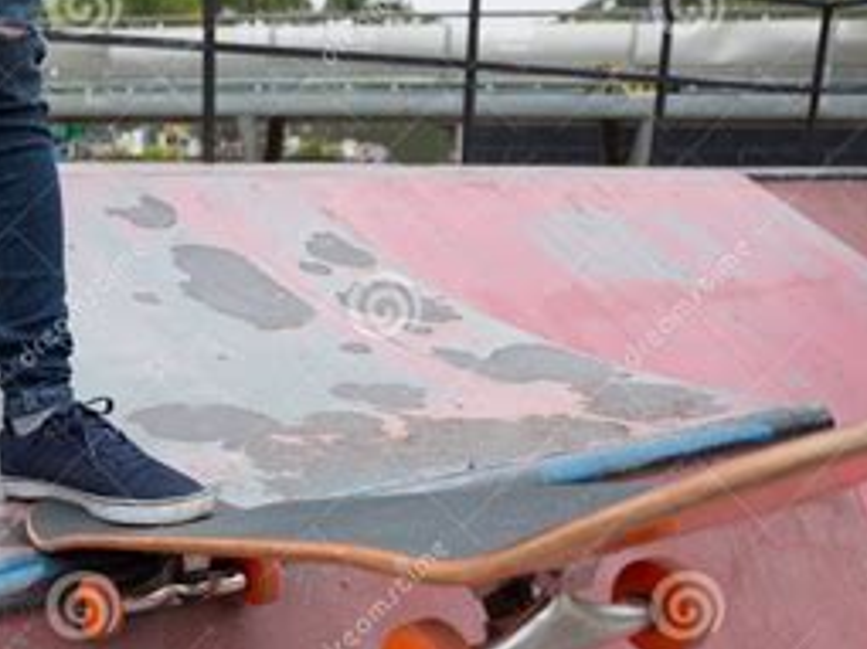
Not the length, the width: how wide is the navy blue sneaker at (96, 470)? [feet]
about 0.3 ft
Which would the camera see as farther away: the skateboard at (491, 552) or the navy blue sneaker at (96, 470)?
the navy blue sneaker
